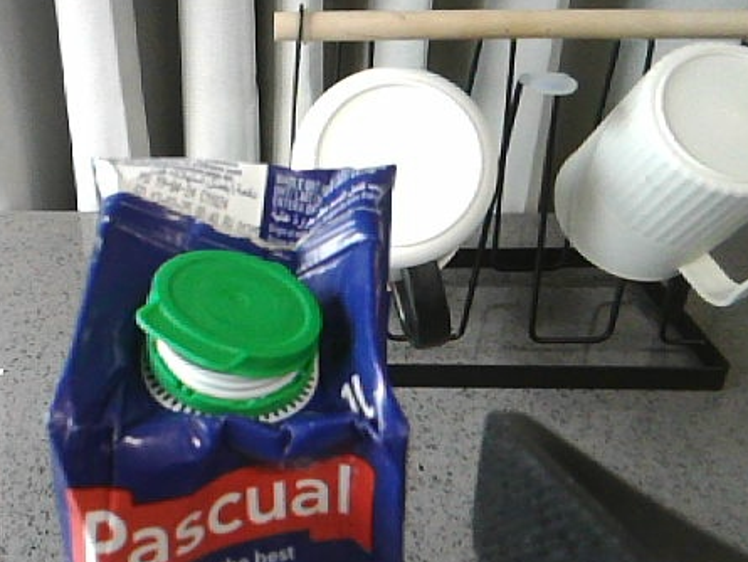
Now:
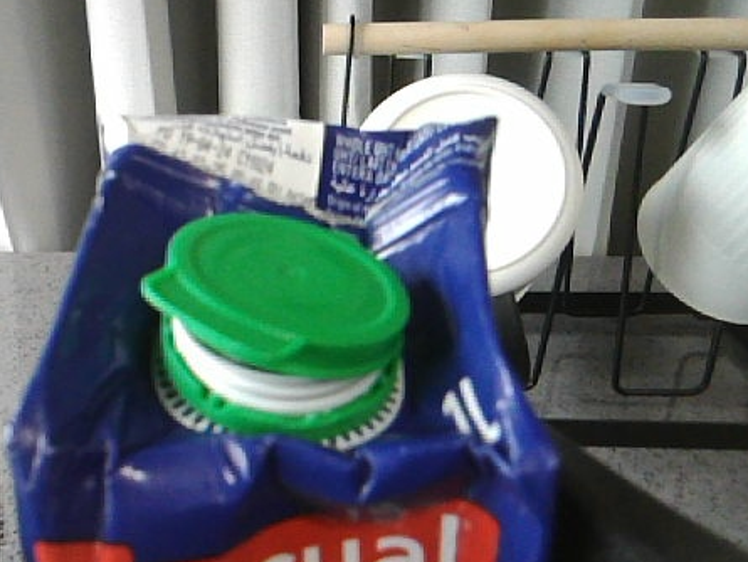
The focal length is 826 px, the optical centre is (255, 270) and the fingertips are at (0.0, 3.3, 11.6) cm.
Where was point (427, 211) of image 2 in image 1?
[340, 244]
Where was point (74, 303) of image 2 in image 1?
[86, 323]
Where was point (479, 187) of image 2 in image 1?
[377, 229]
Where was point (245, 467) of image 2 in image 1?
[206, 436]
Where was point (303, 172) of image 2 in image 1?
[250, 206]
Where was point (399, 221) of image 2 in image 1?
[319, 249]
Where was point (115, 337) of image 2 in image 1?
[114, 344]
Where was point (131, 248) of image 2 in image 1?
[124, 275]
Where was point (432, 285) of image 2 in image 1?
[340, 301]
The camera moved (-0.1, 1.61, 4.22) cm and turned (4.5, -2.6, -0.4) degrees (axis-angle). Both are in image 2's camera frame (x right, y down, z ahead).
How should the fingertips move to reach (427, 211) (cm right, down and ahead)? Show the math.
Match in image 1: (340, 244)
Lens distortion: small
With the camera's turn undone = (340, 244) rotated by (-4.5, 2.6, 0.4) degrees = (378, 310)
Parallax in y = 310 - 211 = 99 px
Pixels from centre = 310 - 270 = 40 px
Depth = (focal length * move down - pixels from centre * move ahead) / parallax = (826 * 1.61 - 40 * 4.22) / 99 = (1329.86 - 168.8) / 99 = 1161.06 / 99 = 11.7 cm
Right of the camera = (x - centre x) * depth / focal length = (427 - 255) * 11.7 / 826 = 2.4 cm
Down from the camera = (y - centre y) * depth / focal length = (211 - 270) * 11.7 / 826 = -0.8 cm
From the fingertips = (right, down, depth) - fingertips = (2.4, -0.8, 11.7) - (0.0, 3.3, 11.6) = (2.4, -4.1, 0.1) cm
Would the fingertips close on that exact spot? no
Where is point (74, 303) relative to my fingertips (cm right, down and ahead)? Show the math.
Match in image 1: (86, 323)
Lens distortion: small
With the camera's turn undone = (86, 323) rotated by (-4.5, 2.6, 0.4) degrees = (123, 387)
Parallax in y = 387 - 303 = 84 px
Pixels from centre = 387 - 270 = 117 px
Depth = (focal length * move down - pixels from centre * move ahead) / parallax = (826 * 1.61 - 117 * 4.22) / 84 = (1329.86 - 493.74) / 84 = 836.12 / 84 = 10.0 cm
Right of the camera = (x - centre x) * depth / focal length = (74 - 255) * 10.0 / 826 = -2.2 cm
Down from the camera = (y - centre y) * depth / focal length = (303 - 270) * 10.0 / 826 = 0.4 cm
From the fingertips = (right, down, depth) - fingertips = (-2.2, 0.4, 10.0) - (0.0, 3.3, 11.6) = (-2.2, -2.9, -1.6) cm
Would the fingertips close on that exact spot? no
